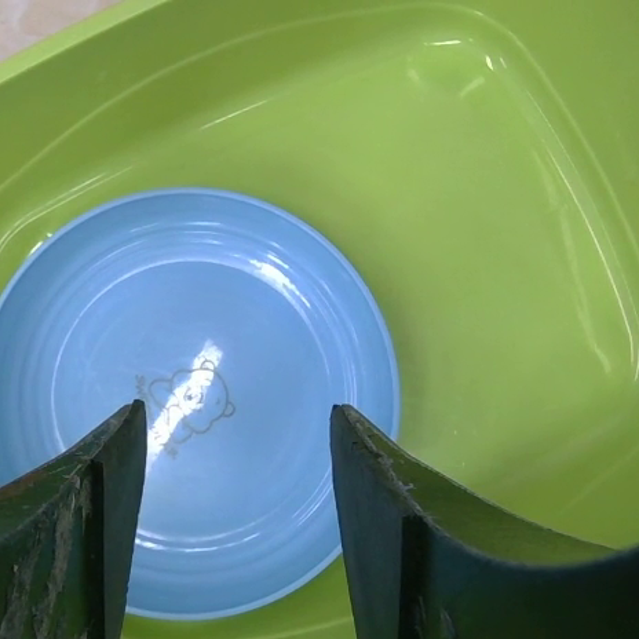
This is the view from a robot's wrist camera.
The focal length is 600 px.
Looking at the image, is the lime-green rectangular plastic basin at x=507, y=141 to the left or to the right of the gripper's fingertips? right
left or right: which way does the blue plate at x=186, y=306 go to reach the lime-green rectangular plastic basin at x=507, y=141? right
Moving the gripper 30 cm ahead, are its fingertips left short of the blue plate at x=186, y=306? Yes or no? No.
